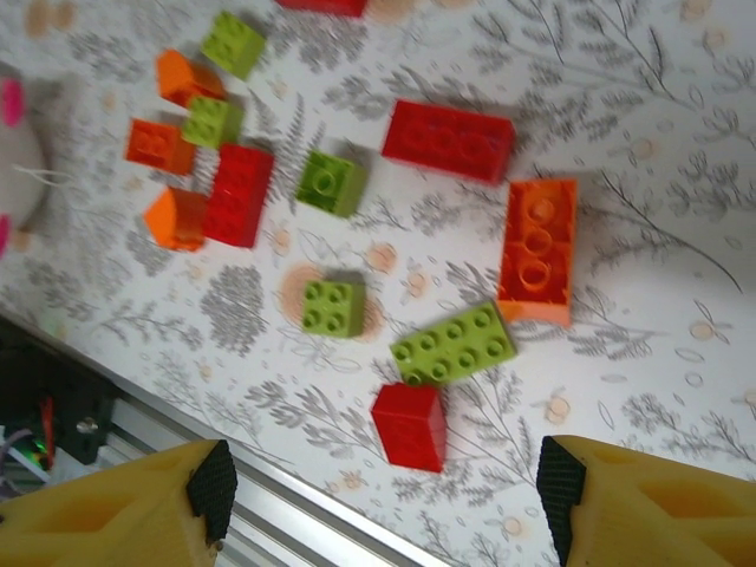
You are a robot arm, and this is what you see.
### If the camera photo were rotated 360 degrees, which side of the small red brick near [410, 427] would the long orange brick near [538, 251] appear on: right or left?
right

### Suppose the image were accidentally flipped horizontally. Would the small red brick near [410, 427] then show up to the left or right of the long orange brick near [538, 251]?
right

